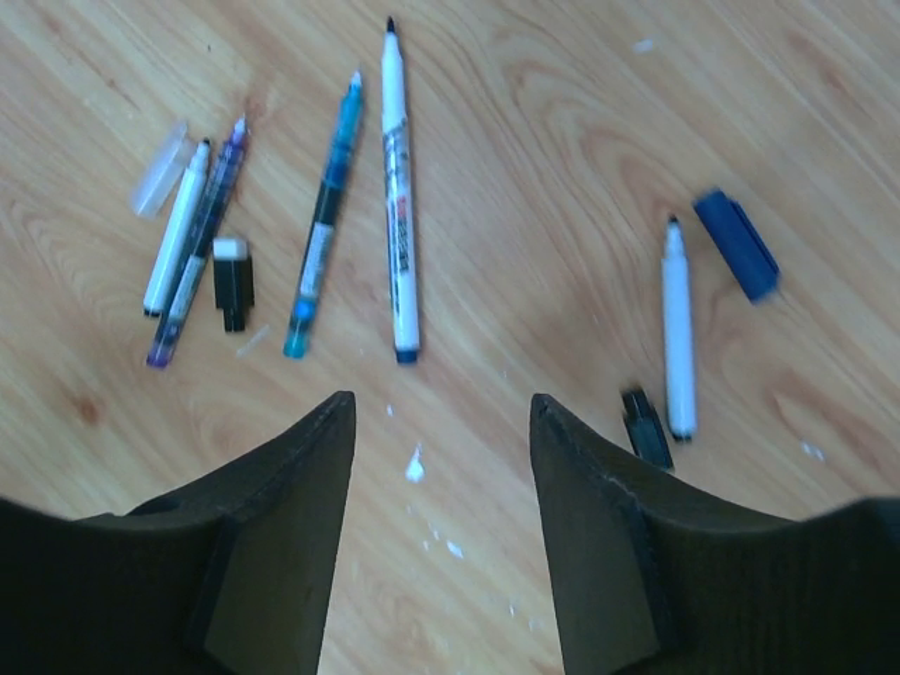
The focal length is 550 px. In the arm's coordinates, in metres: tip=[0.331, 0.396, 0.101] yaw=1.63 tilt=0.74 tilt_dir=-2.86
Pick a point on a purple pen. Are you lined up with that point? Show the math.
Purple pen: pixel (214, 203)
Spot straight below the gripper: (469, 352)
Error right in the image ≈ -0.110 m
Error up in the image ≈ 0.062 m
Image right, in the arm's axes = (cos(yaw), sin(yaw)) = (cos(1.63), sin(1.63)) = (-0.059, 0.998)
Image up, in the arm's axes = (-sin(yaw), cos(yaw)) = (-0.998, -0.059)
Move = error right · image right + error up · image up = -0.110 · (-0.059, 0.998) + 0.062 · (-0.998, -0.059) = (-0.055, -0.113) m
New position = tip + move = (0.331, 0.396) + (-0.055, -0.113) = (0.276, 0.283) m
Length of the move = √((-0.055)² + (-0.113)²) = 0.126 m
Lined up (within 0.02 m)? 0.126 ≥ 0.02, so no
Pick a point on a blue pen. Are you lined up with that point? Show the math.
Blue pen: pixel (352, 106)
Spot straight below the gripper: (469, 352)
Error right in the image ≈ -0.046 m
Error up in the image ≈ 0.098 m
Image right, in the arm's axes = (cos(yaw), sin(yaw)) = (cos(1.63), sin(1.63)) = (-0.059, 0.998)
Image up, in the arm's axes = (-sin(yaw), cos(yaw)) = (-0.998, -0.059)
Move = error right · image right + error up · image up = -0.046 · (-0.059, 0.998) + 0.098 · (-0.998, -0.059) = (-0.095, -0.052) m
New position = tip + move = (0.331, 0.396) + (-0.095, -0.052) = (0.236, 0.344) m
Length of the move = √((-0.095)² + (-0.052)²) = 0.108 m
Lined up (within 0.02 m)? 0.108 ≥ 0.02, so no
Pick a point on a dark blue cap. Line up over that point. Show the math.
Dark blue cap: pixel (754, 267)
Spot straight below the gripper: (469, 352)
Error right in the image ≈ 0.103 m
Error up in the image ≈ 0.037 m
Image right, in the arm's axes = (cos(yaw), sin(yaw)) = (cos(1.63), sin(1.63)) = (-0.059, 0.998)
Image up, in the arm's axes = (-sin(yaw), cos(yaw)) = (-0.998, -0.059)
Move = error right · image right + error up · image up = 0.103 · (-0.059, 0.998) + 0.037 · (-0.998, -0.059) = (-0.043, 0.101) m
New position = tip + move = (0.331, 0.396) + (-0.043, 0.101) = (0.288, 0.497) m
Length of the move = √((-0.043)² + 0.101²) = 0.110 m
Lined up before the move (within 0.02 m)? 0.110 ≥ 0.02, so no
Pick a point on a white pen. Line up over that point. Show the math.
White pen: pixel (161, 281)
Spot straight below the gripper: (469, 352)
Error right in the image ≈ -0.139 m
Error up in the image ≈ 0.028 m
Image right, in the arm's axes = (cos(yaw), sin(yaw)) = (cos(1.63), sin(1.63)) = (-0.059, 0.998)
Image up, in the arm's axes = (-sin(yaw), cos(yaw)) = (-0.998, -0.059)
Move = error right · image right + error up · image up = -0.139 · (-0.059, 0.998) + 0.028 · (-0.998, -0.059) = (-0.020, -0.140) m
New position = tip + move = (0.331, 0.396) + (-0.020, -0.140) = (0.311, 0.256) m
Length of the move = √((-0.020)² + (-0.140)²) = 0.141 m
Lined up before the move (within 0.02 m)? 0.141 ≥ 0.02, so no
